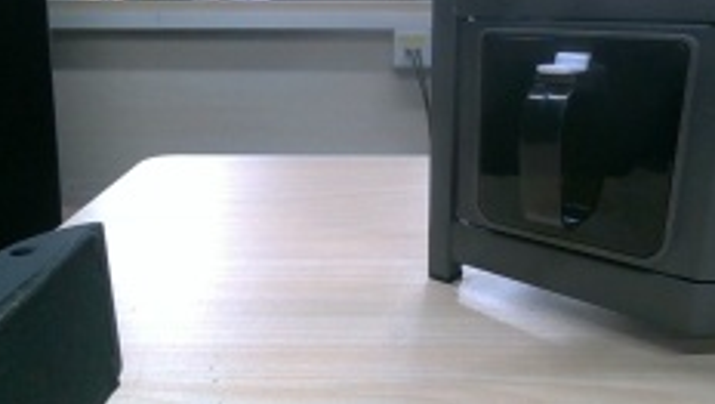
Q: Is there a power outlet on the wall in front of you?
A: Yes, there is an outlet on the wall with a cable running from it.
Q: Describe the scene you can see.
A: A pale wood-grain table with a rounded corner stands in front of a grey wall. On the right is a dark boxy machine with a glossy black front panel, and a dark angular object sits at the lower left. The tabletop between them is mostly clear.
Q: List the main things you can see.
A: Table, dark boxy machine, dark angular object, wall, outlet, cable
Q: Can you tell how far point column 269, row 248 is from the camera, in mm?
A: 372 mm
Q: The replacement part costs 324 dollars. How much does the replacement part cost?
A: 324 dollars
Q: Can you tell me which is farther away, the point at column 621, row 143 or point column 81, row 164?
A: Point column 81, row 164
